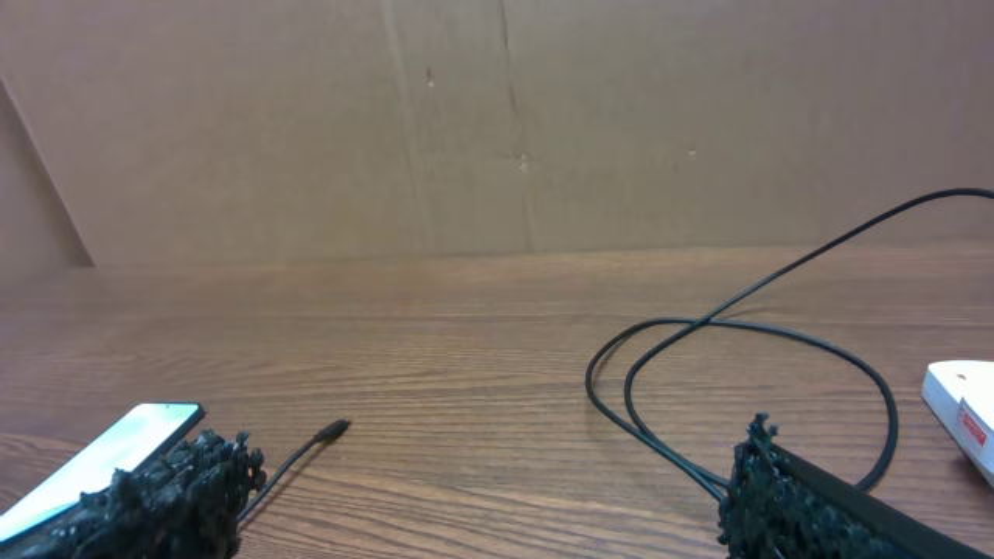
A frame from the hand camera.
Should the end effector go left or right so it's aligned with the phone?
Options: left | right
left
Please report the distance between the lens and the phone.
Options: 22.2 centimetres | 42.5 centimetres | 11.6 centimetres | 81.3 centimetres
42.5 centimetres
